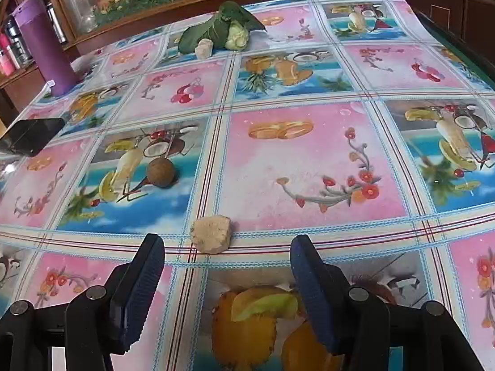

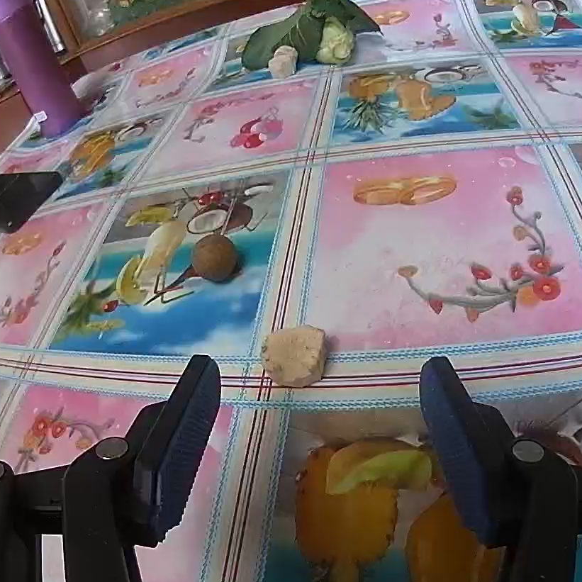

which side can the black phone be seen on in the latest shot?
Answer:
left
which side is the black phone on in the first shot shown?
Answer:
left
